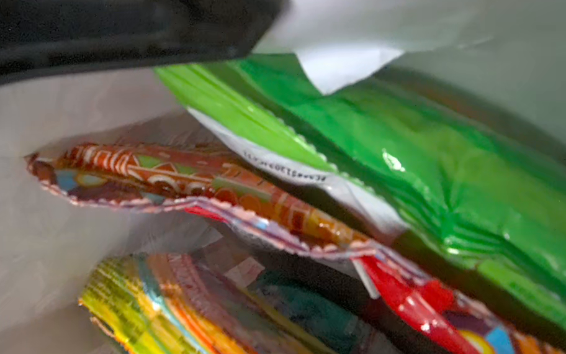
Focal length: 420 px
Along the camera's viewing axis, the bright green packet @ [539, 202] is 9.2 cm out.
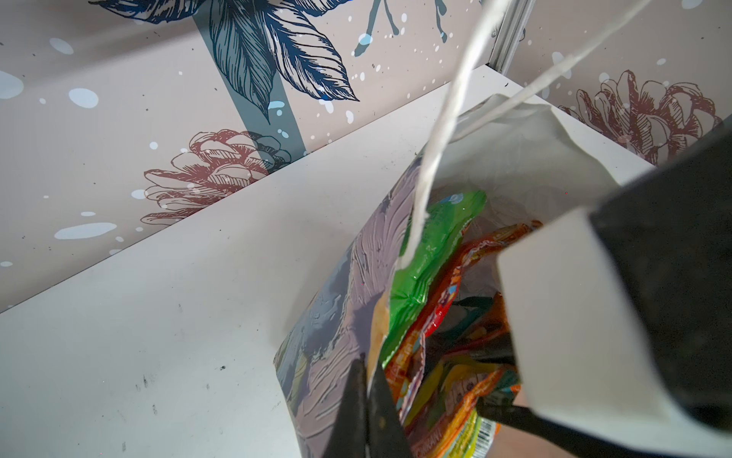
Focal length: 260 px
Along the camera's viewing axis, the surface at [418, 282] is 15.0 cm out.
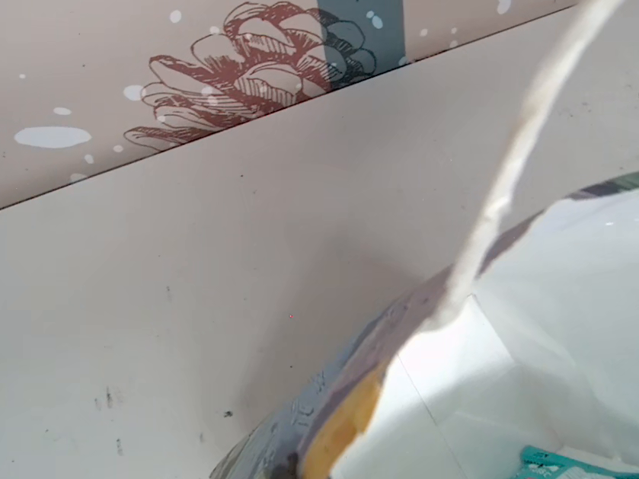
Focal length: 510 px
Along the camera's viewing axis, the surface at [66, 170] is 51.6 cm out.
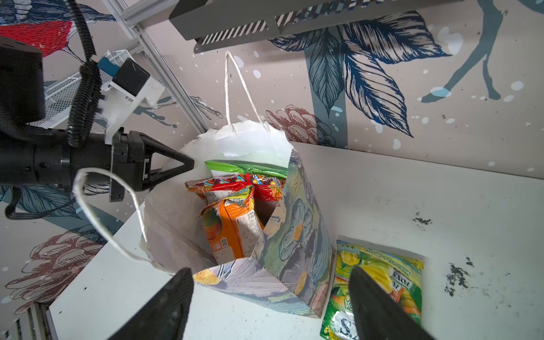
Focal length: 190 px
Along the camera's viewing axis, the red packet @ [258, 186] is 27.0 cm out.
